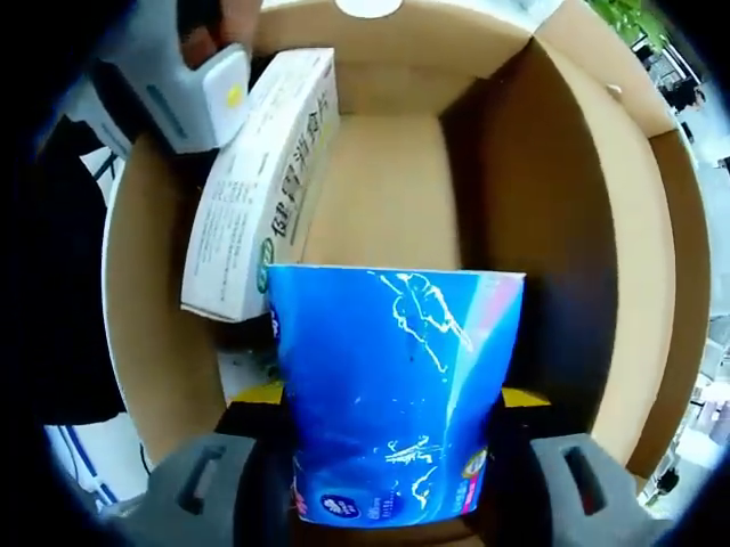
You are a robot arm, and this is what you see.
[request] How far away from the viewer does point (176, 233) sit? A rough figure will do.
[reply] 7 centimeters
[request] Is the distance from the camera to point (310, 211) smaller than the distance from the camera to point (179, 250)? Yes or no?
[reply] No
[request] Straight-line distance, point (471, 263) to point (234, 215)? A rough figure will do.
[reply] 12 centimeters
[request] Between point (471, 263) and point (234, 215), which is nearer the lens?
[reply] Point (234, 215)
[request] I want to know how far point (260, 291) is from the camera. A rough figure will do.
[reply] 8 centimeters
